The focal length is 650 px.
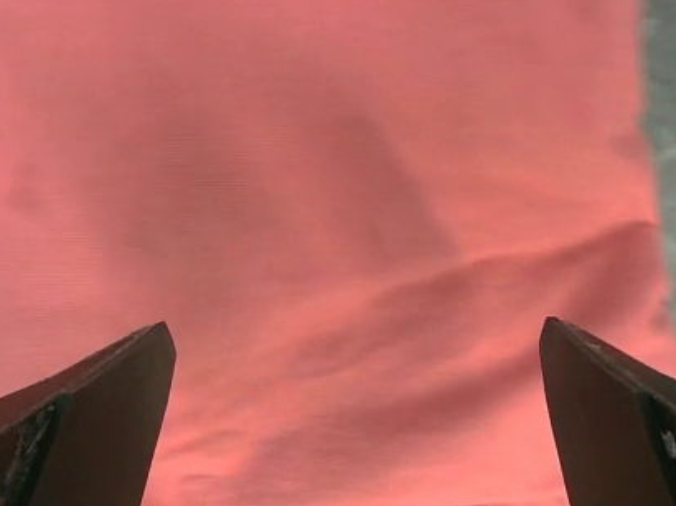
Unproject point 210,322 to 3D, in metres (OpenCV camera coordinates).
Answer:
(-0.040, 0.022, 0.203)

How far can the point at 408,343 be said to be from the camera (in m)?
0.204

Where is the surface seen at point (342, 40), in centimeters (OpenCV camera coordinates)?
(0.1, -6.2, 19.0)

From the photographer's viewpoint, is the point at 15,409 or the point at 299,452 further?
the point at 299,452

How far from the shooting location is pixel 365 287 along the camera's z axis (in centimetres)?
20.0

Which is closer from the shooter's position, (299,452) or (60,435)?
(60,435)

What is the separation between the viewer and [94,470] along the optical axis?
4.25 inches

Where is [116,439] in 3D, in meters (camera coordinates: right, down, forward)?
(-0.040, 0.034, 0.117)

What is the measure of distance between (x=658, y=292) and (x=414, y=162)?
8.5 centimetres

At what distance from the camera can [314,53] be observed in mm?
190

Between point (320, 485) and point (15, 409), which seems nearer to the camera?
point (15, 409)

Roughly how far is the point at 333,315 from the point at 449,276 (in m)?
0.038

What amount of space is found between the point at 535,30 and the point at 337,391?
12.7 centimetres

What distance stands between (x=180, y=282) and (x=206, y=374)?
0.030 metres

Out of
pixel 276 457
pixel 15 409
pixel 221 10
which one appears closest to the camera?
pixel 15 409

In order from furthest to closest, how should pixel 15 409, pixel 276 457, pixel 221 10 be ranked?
pixel 276 457 → pixel 221 10 → pixel 15 409

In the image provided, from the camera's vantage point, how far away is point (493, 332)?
0.201 metres

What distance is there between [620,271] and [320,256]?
0.092 meters

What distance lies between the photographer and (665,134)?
0.215 metres

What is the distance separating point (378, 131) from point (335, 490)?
11.4 cm

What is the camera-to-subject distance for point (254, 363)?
20.5 centimetres

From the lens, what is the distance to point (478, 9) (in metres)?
0.190

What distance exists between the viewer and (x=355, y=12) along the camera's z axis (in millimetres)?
188
